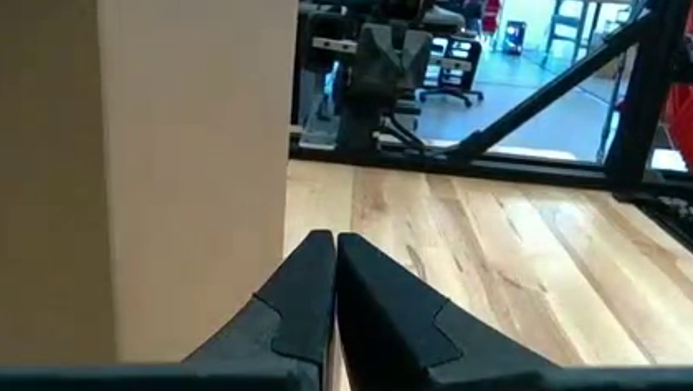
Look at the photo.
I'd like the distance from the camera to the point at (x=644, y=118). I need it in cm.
67 centimeters.
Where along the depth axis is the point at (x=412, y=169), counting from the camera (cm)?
72 centimeters.
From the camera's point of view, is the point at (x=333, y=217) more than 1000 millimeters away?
No.
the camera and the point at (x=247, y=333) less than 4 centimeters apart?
No.
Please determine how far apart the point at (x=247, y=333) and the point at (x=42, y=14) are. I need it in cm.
6 centimeters.
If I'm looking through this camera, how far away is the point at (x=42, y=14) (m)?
0.08 meters.
